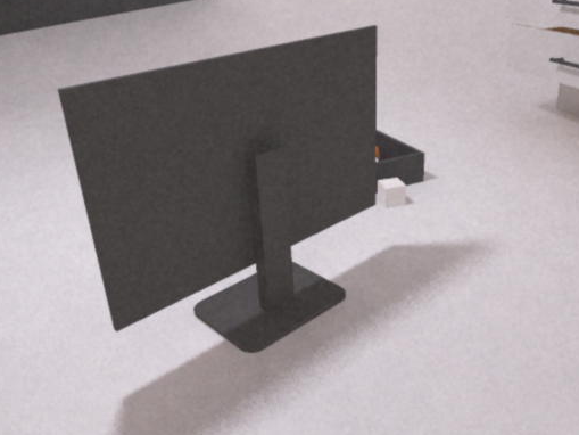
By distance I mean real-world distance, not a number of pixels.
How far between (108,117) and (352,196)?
18.99 inches

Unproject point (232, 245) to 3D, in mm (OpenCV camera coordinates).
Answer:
(-85, 42, 864)

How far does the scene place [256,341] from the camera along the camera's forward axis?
865mm

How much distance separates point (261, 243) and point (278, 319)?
131 millimetres

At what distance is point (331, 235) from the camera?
46.15 inches

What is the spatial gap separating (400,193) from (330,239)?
22.1 cm

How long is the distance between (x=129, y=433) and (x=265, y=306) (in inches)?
11.26

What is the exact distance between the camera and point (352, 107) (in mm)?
950

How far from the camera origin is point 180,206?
2.554 feet

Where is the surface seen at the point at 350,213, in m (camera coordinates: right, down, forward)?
(0.112, -0.007, 1.033)

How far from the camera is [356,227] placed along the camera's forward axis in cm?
119.7

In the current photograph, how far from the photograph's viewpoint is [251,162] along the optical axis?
81.8 cm

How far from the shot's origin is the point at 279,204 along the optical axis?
2.841ft

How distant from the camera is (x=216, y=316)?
929 mm

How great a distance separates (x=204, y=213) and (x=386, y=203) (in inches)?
22.32

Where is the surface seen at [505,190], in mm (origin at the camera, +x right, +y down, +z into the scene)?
(504, -62, 1316)

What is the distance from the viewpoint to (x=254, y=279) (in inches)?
40.15
